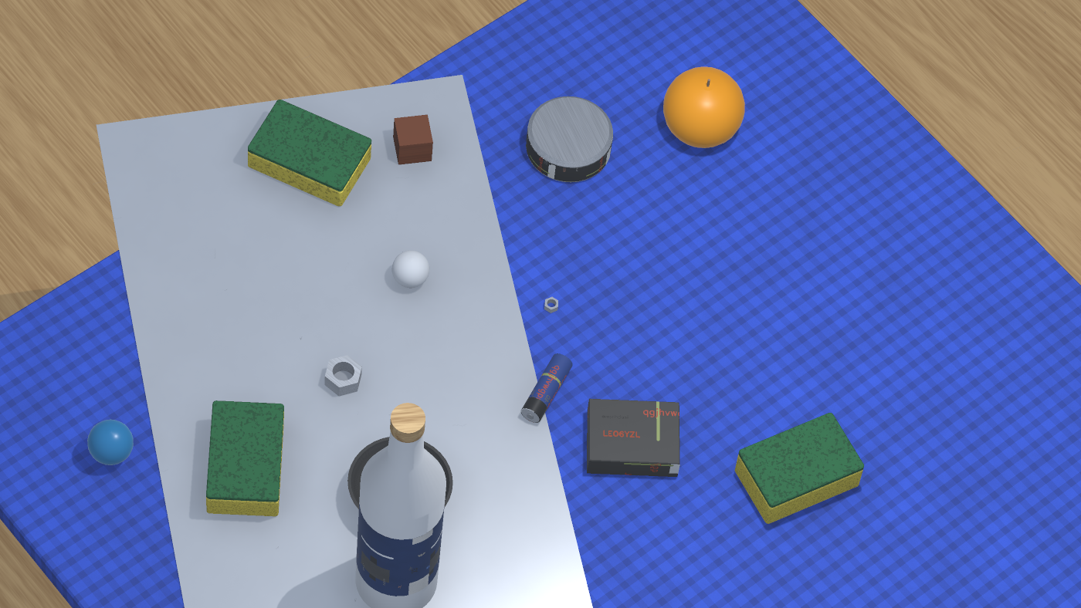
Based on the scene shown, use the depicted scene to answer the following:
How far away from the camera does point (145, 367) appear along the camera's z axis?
11.766ft

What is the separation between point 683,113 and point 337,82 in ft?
2.94

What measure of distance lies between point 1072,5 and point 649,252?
1.15 m

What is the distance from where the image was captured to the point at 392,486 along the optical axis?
328.8 centimetres

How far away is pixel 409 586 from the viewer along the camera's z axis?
11.212 feet

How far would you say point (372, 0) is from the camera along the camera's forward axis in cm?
458.1

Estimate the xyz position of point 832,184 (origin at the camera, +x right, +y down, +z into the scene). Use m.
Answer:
(0.292, -0.120, 3.751)

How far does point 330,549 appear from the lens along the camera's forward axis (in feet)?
11.47

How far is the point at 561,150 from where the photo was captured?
3.71 metres

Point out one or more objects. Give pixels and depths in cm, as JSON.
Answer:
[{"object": "nut", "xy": [343, 366], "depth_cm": 359.1}]

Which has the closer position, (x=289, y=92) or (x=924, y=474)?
(x=924, y=474)

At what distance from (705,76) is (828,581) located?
537 mm

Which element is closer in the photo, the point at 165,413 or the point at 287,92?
the point at 165,413

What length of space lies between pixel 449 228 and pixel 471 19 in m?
0.93

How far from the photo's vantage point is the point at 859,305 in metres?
3.68

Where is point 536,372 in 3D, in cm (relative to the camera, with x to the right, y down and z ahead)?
(-0.4, 6.6, 361.4)

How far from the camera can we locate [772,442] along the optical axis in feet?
11.63
